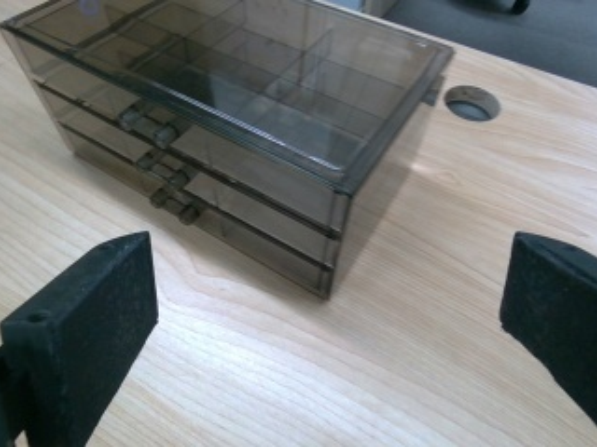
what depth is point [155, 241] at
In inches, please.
10.8 inches.

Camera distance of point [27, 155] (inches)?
12.4 inches.

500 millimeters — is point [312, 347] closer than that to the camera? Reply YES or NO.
YES.

